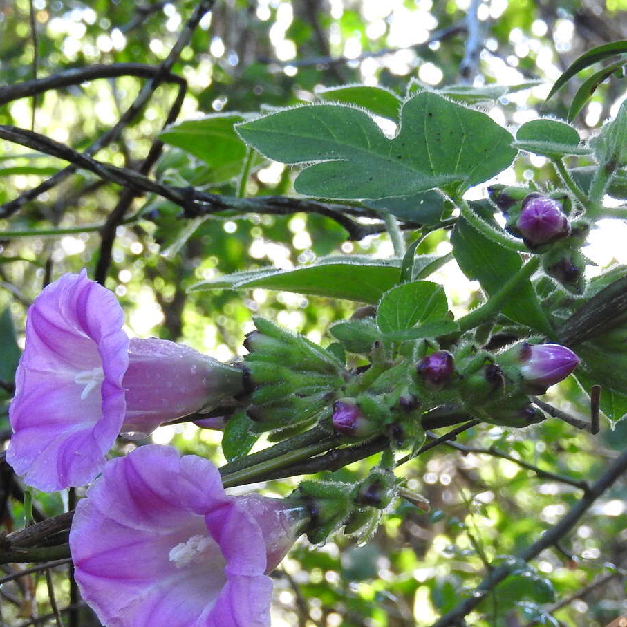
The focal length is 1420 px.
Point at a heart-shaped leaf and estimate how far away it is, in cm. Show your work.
Pixel: (380, 157)
Edges: (241, 137), (513, 148)
Span in the image = sqrt((513 - 241)^2 + (148 - 137)^2) = 272 px
True span ≈ 5.9 cm
Distance from the camera = focal length * true span / span in the image = 1420 * 5.9 / 272 = 30.8 cm
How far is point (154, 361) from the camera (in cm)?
32.0
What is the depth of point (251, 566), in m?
0.296
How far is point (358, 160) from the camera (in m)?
0.312
